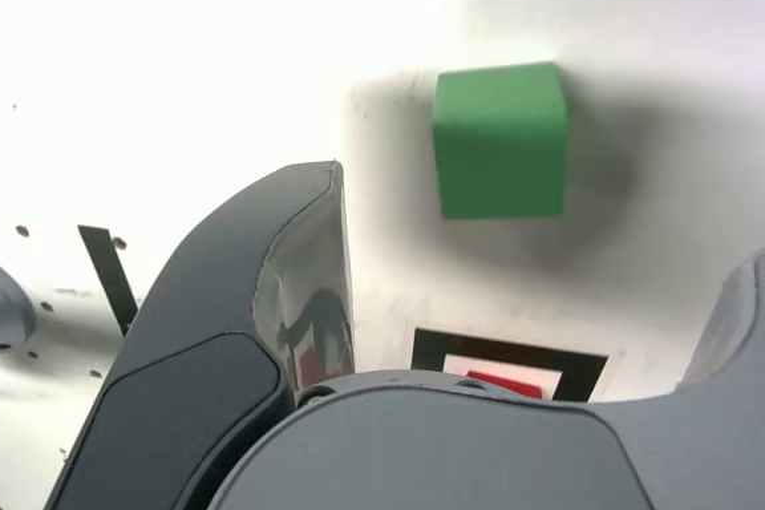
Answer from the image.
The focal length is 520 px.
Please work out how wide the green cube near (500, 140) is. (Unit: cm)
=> 4.0cm
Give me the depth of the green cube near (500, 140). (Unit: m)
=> 0.162m
